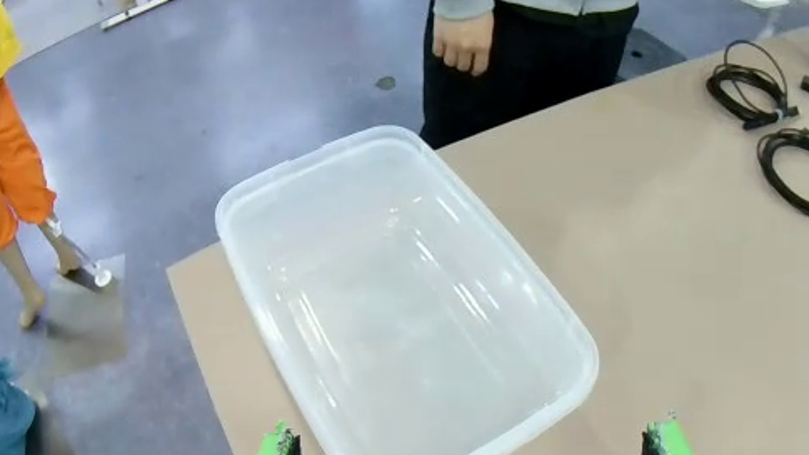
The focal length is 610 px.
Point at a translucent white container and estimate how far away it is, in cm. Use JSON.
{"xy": [429, 352], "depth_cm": 56.3}
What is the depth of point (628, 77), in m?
1.594
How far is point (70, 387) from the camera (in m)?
1.459
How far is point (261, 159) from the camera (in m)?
1.947
